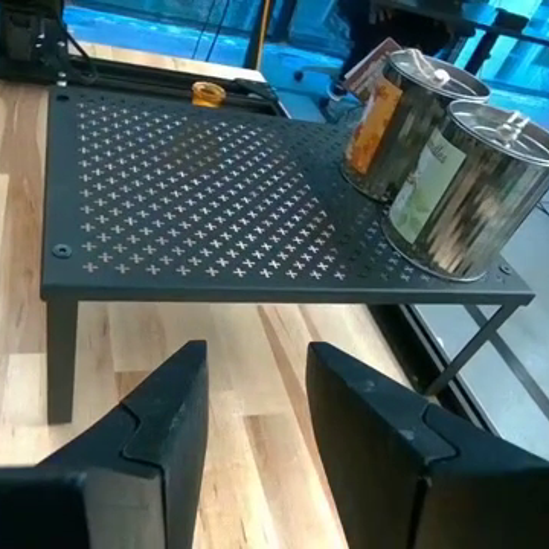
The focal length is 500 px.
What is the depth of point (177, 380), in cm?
8.3
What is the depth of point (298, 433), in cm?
37.2
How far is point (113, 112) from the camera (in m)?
0.376
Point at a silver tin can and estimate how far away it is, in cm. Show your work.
Pixel: (491, 162)
Opposite edges: (420, 158), (520, 223)
Apparent size = √((520 - 420)² + (223 - 158)²) = 119 px
True size ≈ 7.0 cm
Distance from the camera = focal length × true size / apparent size = 500 × 7.0 / 119 = 29.4 cm
